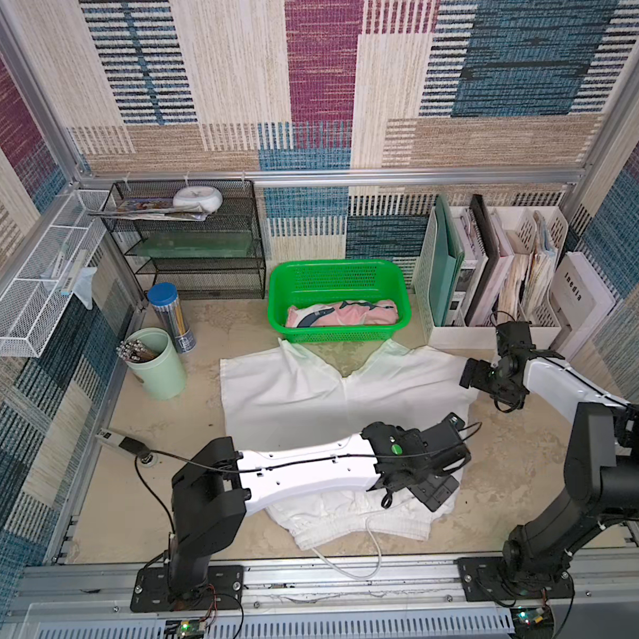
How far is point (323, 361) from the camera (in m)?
1.057
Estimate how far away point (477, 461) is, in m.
0.897
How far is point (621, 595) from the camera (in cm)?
73.9
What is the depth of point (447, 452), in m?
0.577
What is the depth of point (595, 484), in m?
0.473
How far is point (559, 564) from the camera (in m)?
0.643
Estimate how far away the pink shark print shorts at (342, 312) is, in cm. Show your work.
Physical size ≈ 29.7 cm
Opposite edges: (286, 315), (397, 310)
Apparent size = sqrt((397 - 286)^2 + (315 - 310)^2) = 111 px
Focal length ≈ 400 px
Distance from the camera = focal length * physical size / apparent size = 400 * 29.7 / 111 = 107.0 cm
